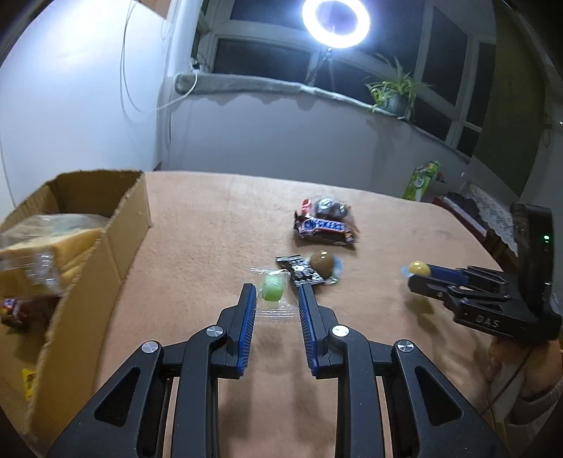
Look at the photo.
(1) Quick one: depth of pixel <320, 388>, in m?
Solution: 0.119 m.
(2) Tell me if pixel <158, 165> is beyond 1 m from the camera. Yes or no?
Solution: No.
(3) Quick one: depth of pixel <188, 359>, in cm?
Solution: 6.0 cm.
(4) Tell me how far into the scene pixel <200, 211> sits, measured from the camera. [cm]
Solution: 25.4 cm.
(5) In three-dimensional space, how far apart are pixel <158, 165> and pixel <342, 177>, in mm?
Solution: 708 mm.
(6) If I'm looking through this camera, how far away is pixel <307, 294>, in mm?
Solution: 107 mm.
